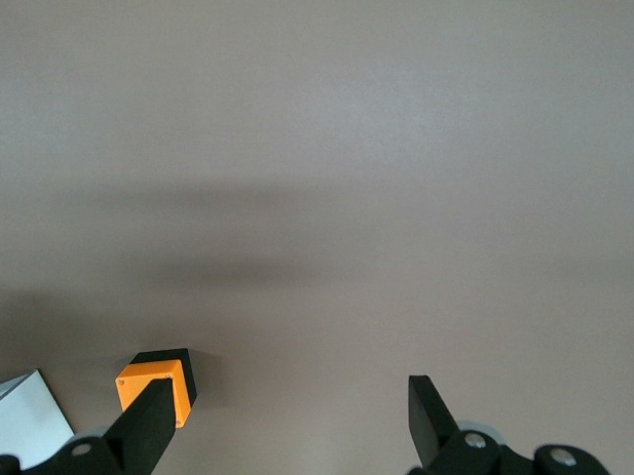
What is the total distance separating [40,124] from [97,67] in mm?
101

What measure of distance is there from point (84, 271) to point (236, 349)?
226 mm

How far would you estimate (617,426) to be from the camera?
571 millimetres

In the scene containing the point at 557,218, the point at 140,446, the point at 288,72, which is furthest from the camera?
the point at 557,218

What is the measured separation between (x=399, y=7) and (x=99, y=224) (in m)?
0.452

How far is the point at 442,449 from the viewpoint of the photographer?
0.103 m

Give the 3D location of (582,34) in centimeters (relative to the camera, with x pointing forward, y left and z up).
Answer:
(45.6, -30.8, 23.6)

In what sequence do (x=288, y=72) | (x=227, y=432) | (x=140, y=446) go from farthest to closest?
(x=227, y=432), (x=288, y=72), (x=140, y=446)

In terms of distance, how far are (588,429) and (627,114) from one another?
0.440 meters

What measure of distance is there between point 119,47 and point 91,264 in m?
0.273

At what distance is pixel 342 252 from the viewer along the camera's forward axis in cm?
51.6

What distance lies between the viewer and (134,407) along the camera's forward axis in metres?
0.128

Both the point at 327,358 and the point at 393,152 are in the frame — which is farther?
the point at 327,358

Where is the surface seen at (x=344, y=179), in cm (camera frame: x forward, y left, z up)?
(49.5, -3.5, 7.3)

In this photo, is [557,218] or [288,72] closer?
[288,72]

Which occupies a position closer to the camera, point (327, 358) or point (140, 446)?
point (140, 446)

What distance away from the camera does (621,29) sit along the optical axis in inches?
17.89

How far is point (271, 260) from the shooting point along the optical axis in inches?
20.42

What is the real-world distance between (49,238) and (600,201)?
0.709 meters

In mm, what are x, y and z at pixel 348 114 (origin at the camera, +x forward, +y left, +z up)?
(478, -38, 148)

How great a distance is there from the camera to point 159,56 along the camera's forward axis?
46.5cm

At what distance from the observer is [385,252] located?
1.692ft

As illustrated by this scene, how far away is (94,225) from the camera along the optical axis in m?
0.510
